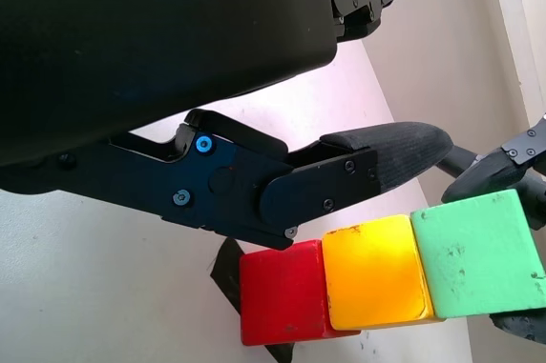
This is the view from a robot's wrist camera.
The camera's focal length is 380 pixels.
From where the picture was taken, the red block located at <283, 287> is about 18 centimeters away.
The physical width of the yellow block located at <376, 280> comes out to 4 centimeters.
In reality, the green block located at <475, 244> is 4 centimeters wide.
The vector from the green block located at <475, 244> to the yellow block located at <376, 280> has a length of 4 centimeters.
